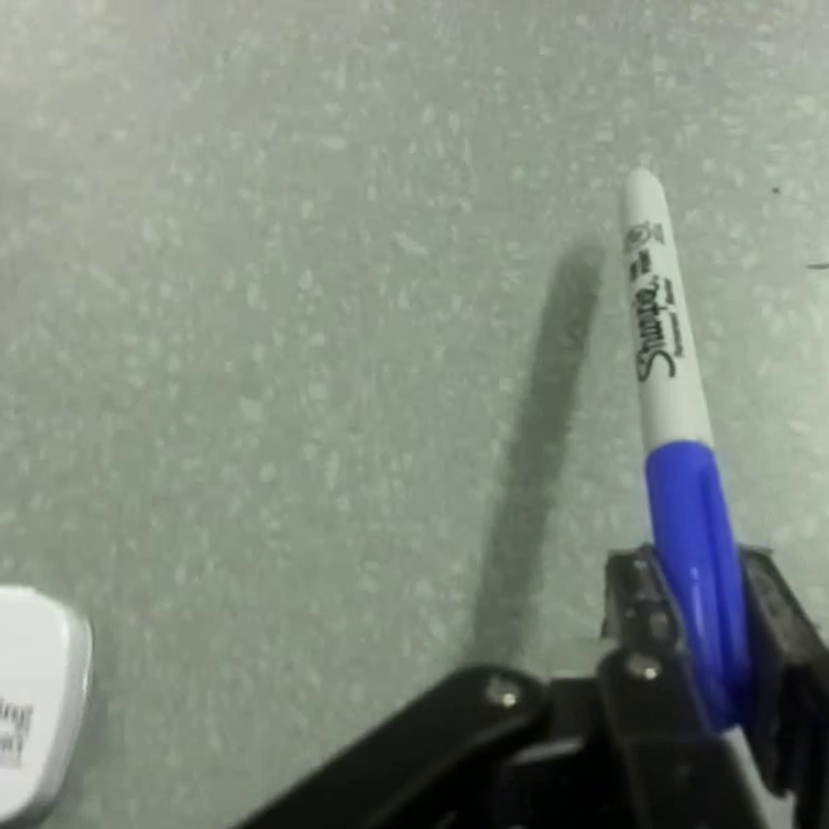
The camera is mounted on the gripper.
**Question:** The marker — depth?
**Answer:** 16.2 centimeters

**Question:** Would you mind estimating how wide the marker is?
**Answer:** 1.1 centimeters

